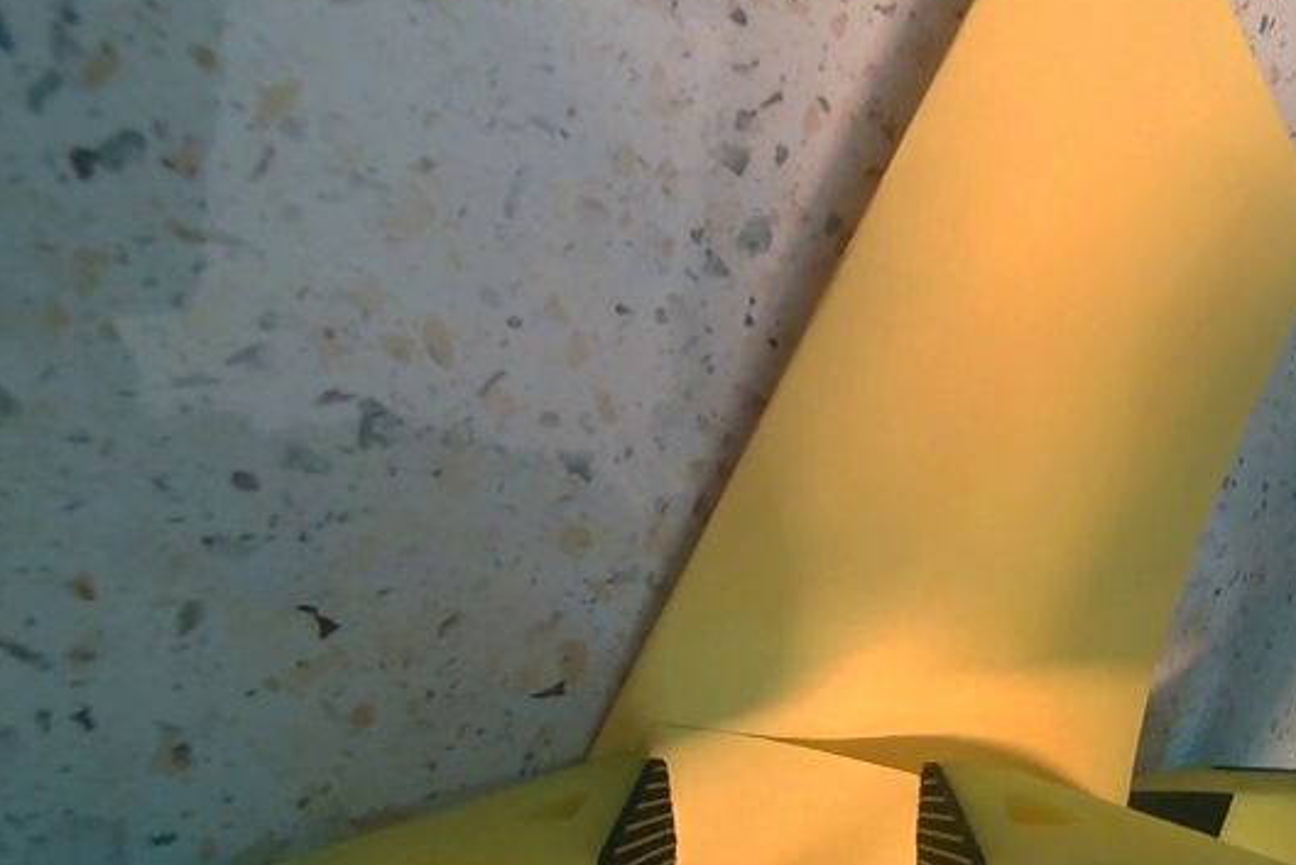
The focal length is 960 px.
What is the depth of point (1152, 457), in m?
0.139
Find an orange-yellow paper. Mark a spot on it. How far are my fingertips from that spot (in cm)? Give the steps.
Where the fingertips would meet: pixel (791, 802), depth ≈ 9.3 cm
Orange-yellow paper: pixel (939, 564), depth ≈ 11.3 cm
Ahead = object depth - fingertip depth = 11.3 - 9.3 = 2.0 cm
Right of the fingertips ≈ 1.8 cm
Down from the fingertips ≈ -2.1 cm
Distance = √(ahead² + right² + down²) = √(2.0² + 1.8² + (-2.1)²) = 3.4 cm
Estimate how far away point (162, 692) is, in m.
0.064
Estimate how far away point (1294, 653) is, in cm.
19.8
